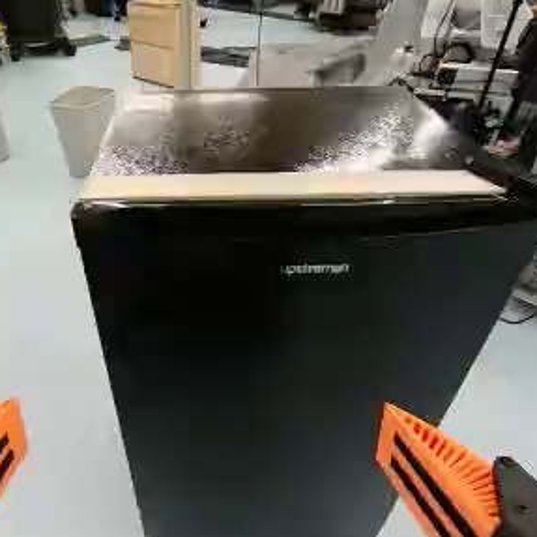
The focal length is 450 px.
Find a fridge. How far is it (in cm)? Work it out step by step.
Pixel: (283, 298)
Edge pixels: (97, 328), (498, 315)
Size in pixels = √((498 - 97)² + (328 - 315)²) = 401 px
Physical size ≈ 45.8 cm
Distance from the camera = focal length × physical size / size in pixels = 450 × 45.8 / 401 = 51.4 cm
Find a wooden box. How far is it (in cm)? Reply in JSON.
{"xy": [156, 43], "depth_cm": 344.6}
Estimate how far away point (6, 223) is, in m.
2.06
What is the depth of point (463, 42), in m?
2.19
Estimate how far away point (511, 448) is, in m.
1.14
